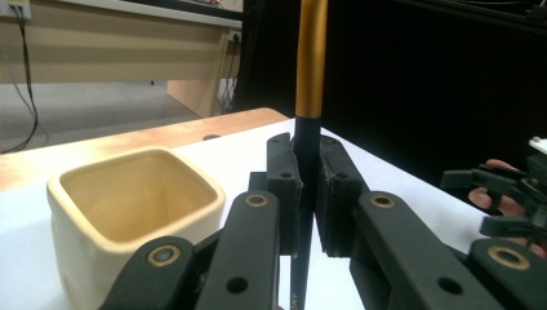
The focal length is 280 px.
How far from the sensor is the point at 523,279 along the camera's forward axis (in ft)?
0.170

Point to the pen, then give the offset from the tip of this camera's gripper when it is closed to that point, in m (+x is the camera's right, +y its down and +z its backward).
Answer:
(311,71), offset (0.002, -0.028, 0.024)

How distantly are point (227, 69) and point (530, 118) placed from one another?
164.2cm

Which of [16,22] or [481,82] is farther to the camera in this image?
[16,22]

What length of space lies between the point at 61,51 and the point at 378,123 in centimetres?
144.8

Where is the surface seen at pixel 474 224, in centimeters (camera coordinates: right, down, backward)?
(32.7, 11.2, -45.2)

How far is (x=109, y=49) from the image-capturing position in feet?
4.556

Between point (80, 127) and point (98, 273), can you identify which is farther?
point (80, 127)

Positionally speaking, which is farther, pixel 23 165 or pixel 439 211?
pixel 439 211

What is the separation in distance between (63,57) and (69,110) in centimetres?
62.4

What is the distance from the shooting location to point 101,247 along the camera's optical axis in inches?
5.32

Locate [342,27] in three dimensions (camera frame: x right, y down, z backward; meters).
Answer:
(0.300, -0.554, -1.213)

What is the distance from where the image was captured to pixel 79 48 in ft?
4.251

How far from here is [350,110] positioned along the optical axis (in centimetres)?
127.0

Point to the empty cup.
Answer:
(123, 194)

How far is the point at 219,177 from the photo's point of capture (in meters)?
0.396

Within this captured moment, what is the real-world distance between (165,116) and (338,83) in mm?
1306

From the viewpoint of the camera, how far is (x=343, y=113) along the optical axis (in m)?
1.292

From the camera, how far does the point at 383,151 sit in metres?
1.223
